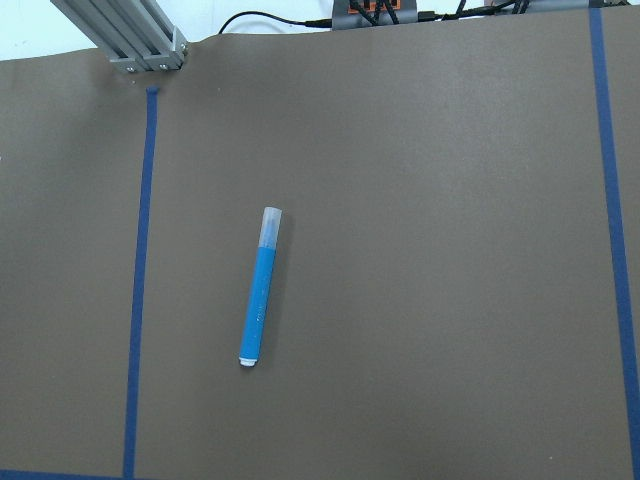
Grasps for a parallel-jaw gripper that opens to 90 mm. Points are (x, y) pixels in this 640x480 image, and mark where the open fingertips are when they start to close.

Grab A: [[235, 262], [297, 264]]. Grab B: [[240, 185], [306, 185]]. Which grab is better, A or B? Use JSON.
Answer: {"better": "A", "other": "misses"}

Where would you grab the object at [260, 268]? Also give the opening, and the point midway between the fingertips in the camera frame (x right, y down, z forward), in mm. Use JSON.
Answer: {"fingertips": [[242, 282], [282, 287]], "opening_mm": 36, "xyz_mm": [-49, 40, 394]}

